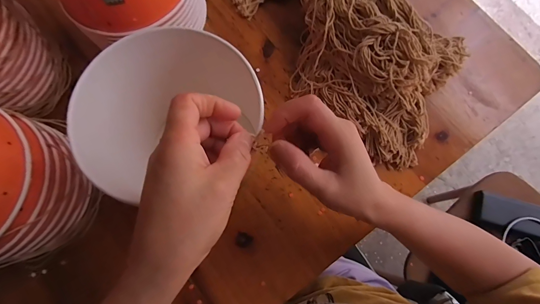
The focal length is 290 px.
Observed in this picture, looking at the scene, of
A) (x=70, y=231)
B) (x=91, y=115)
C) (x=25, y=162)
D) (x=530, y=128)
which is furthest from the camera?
(x=530, y=128)

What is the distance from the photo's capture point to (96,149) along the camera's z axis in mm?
267

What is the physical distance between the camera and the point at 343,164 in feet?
0.748

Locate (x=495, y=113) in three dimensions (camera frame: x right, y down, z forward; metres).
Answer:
(0.309, -0.053, 0.382)

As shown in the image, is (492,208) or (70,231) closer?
(70,231)

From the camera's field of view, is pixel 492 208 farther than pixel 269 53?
Yes

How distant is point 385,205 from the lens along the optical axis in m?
0.258

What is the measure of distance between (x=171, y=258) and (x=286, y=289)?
21.4 cm

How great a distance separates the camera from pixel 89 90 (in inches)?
10.83

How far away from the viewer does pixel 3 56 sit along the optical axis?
0.356 m

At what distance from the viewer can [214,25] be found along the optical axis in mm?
437

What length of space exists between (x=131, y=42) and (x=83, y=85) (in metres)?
0.057

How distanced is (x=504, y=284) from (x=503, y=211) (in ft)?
1.363

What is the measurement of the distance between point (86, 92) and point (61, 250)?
218mm

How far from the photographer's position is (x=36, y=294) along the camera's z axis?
359mm

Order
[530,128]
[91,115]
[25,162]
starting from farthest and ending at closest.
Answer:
[530,128] > [25,162] > [91,115]

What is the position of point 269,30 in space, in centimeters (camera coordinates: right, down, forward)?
(0.0, -17.7, 43.4)

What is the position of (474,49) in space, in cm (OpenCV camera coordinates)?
(29.1, -14.6, 40.0)

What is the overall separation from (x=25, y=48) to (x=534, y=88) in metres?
0.662

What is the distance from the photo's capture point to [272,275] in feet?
1.156

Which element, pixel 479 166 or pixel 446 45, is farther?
pixel 479 166

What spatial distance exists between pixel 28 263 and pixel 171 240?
30.3 centimetres

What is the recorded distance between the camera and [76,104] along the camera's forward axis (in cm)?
26.9
